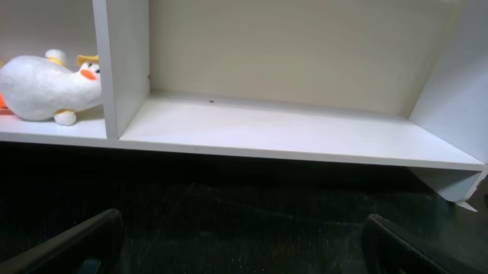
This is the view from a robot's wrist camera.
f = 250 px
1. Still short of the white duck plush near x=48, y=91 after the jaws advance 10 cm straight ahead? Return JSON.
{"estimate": true}
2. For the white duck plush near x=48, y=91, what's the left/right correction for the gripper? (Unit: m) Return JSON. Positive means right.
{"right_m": -0.229}
